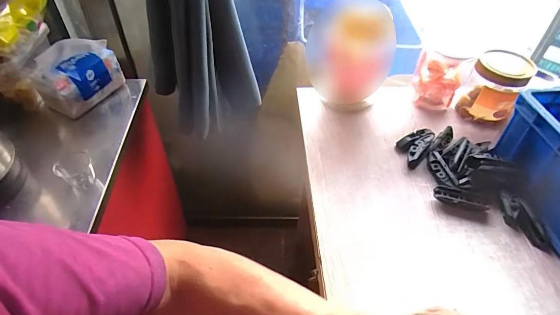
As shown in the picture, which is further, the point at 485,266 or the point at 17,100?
the point at 17,100

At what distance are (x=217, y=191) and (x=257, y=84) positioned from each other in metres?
0.487

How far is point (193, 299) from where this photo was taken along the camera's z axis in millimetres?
349

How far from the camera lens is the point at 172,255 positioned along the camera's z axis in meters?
0.355

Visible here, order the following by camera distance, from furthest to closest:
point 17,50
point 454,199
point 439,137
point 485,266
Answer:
point 17,50, point 439,137, point 454,199, point 485,266

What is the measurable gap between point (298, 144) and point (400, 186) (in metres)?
0.645

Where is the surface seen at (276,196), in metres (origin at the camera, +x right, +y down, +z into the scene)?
(-0.013, 0.140, 1.271)

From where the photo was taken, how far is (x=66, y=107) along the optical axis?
0.683 m

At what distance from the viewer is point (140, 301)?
300 mm

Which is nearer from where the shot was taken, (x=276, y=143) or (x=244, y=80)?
(x=244, y=80)

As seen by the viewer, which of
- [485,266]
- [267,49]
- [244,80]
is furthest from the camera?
[244,80]

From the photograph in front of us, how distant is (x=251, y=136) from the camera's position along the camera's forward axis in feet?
3.820

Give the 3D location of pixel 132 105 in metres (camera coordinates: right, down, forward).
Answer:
(-0.331, -0.116, 0.775)

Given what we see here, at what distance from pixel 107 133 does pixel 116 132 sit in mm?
21

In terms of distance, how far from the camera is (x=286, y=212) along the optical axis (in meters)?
1.294

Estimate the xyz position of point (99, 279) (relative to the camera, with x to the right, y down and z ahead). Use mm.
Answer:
(-142, 96, 274)

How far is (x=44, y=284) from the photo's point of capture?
239 millimetres

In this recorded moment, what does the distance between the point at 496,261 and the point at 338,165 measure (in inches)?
9.54

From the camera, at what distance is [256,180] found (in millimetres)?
1248

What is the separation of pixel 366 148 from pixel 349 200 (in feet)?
0.361

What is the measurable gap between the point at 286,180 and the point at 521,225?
2.674 ft

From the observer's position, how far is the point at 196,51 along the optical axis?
790 millimetres

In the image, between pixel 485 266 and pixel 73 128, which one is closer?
pixel 485 266
